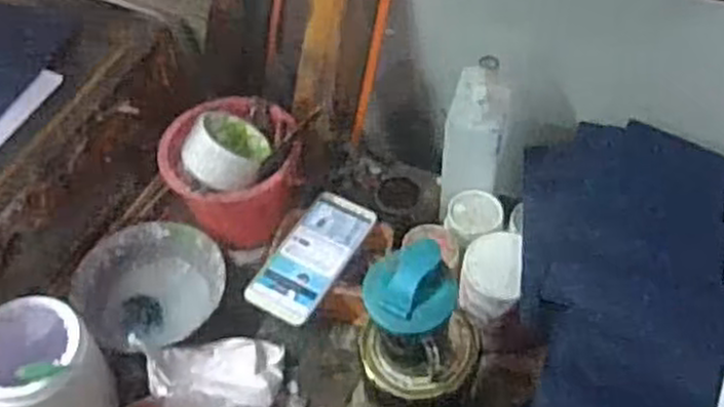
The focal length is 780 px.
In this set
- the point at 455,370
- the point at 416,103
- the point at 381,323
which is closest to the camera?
the point at 381,323

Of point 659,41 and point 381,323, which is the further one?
point 659,41

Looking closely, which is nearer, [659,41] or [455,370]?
[455,370]

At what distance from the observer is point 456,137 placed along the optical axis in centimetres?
81.8

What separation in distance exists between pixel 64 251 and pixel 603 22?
0.663 meters

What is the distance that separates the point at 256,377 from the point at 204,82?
1.339 ft

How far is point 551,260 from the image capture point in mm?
790

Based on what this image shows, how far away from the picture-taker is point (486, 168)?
0.842 meters

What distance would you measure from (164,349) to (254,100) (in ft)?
0.970

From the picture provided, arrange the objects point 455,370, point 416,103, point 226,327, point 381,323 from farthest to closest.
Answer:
point 416,103 → point 226,327 → point 455,370 → point 381,323

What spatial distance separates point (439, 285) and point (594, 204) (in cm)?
28.0

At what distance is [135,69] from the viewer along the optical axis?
93.7 cm

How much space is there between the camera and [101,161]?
0.934 metres

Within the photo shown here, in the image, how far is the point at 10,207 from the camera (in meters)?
0.819

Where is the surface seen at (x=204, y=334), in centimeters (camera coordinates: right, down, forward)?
(-16.2, 13.6, 82.7)

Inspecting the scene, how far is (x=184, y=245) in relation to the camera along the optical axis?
88.9 centimetres

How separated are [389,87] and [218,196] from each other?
0.303m

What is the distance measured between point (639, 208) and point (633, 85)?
149 millimetres

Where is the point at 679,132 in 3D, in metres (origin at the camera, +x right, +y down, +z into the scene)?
(0.355, -0.079, 0.847)

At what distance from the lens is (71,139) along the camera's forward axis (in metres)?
0.871

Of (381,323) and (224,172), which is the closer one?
(381,323)

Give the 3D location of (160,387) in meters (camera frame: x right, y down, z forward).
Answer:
(-0.195, 0.178, 0.780)

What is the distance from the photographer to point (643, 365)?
0.699m
